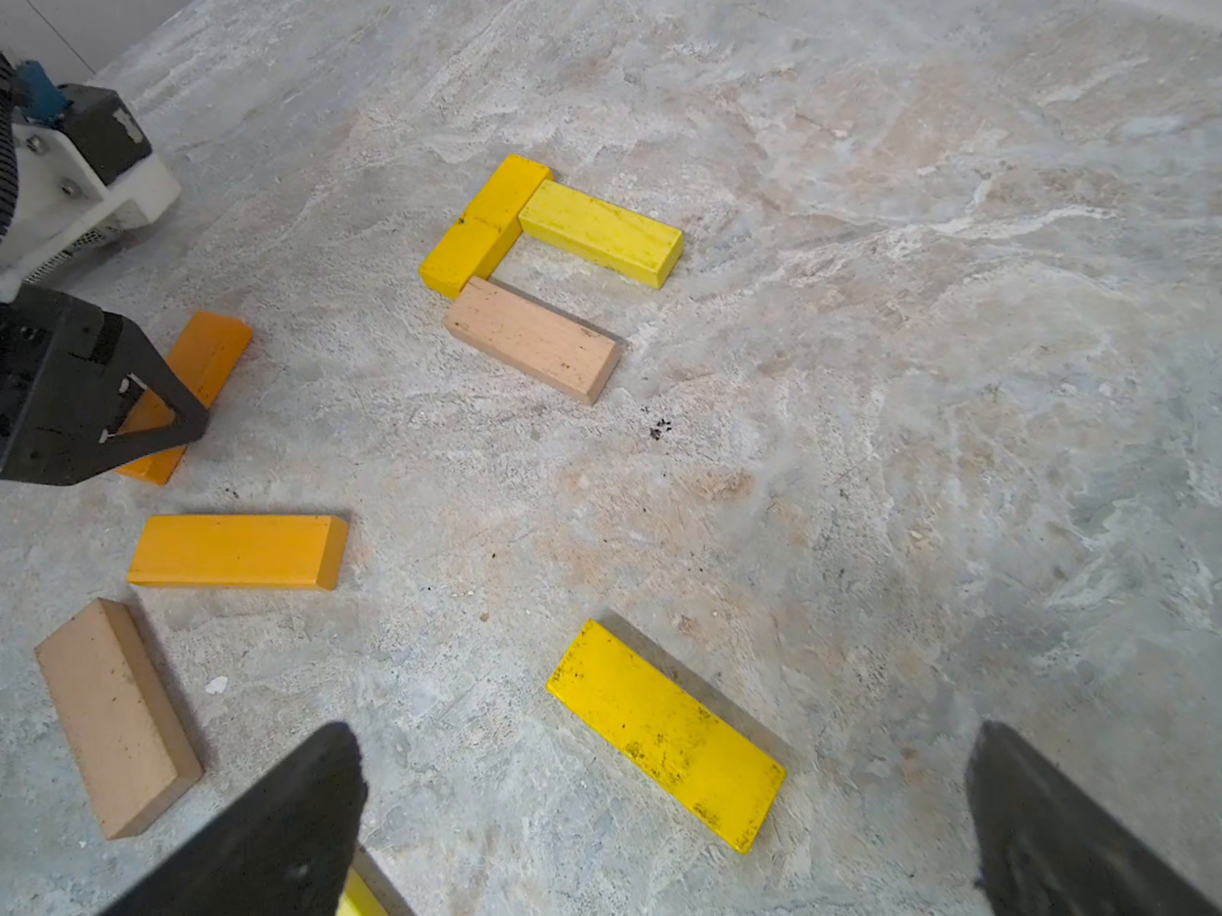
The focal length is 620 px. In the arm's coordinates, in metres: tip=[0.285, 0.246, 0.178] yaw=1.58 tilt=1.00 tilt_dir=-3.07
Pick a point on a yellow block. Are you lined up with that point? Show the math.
Yellow block: pixel (720, 775)
Where the gripper would land if lowered straight down: (695, 773)
Error right in the picture ≈ 0.009 m
Error up in the picture ≈ -0.001 m
Picture right, in the arm's axes = (cos(yaw), sin(yaw)) = (cos(1.58), sin(1.58)) = (-0.009, 1.000)
Picture up, in the arm's axes = (-sin(yaw), cos(yaw)) = (-1.000, -0.009)
Move = error right · picture right + error up · picture up = 0.009 · (-0.009, 1.000) + (-0.001) · (-1.000, -0.009) = (0.001, 0.009) m
Target = tip + move = (0.285, 0.246) + (0.001, 0.009) = (0.286, 0.255) m
Length of the move = √(0.001² + 0.009²) = 0.009 m
Lined up (within 0.02 m)? 0.009 < 0.02, so yes
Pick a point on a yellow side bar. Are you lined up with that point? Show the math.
Yellow side bar: pixel (634, 244)
Where the gripper would land if lowered straight down: (695, 773)
Error right in the picture ≈ -0.028 m
Error up in the picture ≈ 0.230 m
Picture right, in the arm's axes = (cos(yaw), sin(yaw)) = (cos(1.58), sin(1.58)) = (-0.009, 1.000)
Picture up, in the arm's axes = (-sin(yaw), cos(yaw)) = (-1.000, -0.009)
Move = error right · picture right + error up · picture up = -0.028 · (-0.009, 1.000) + 0.230 · (-1.000, -0.009) = (-0.230, -0.030) m
Target = tip + move = (0.285, 0.246) + (-0.230, -0.030) = (0.055, 0.216) m
Length of the move = √((-0.230)² + (-0.030)²) = 0.232 m
Lined up (within 0.02 m)? 0.232 ≥ 0.02, so no
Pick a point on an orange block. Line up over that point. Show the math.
Orange block: pixel (216, 337)
Where the gripper would land if lowered straight down: (695, 773)
Error right in the picture ≈ -0.258 m
Error up in the picture ≈ 0.190 m
Picture right, in the arm's axes = (cos(yaw), sin(yaw)) = (cos(1.58), sin(1.58)) = (-0.009, 1.000)
Picture up, in the arm's axes = (-sin(yaw), cos(yaw)) = (-1.000, -0.009)
Move = error right · picture right + error up · picture up = -0.258 · (-0.009, 1.000) + 0.190 · (-1.000, -0.009) = (-0.188, -0.260) m
Target = tip + move = (0.285, 0.246) + (-0.188, -0.260) = (0.097, -0.014) m
Length of the move = √((-0.188)² + (-0.260)²) = 0.321 m
Lined up before moving (within 0.02 m)? 0.321 ≥ 0.02, so no
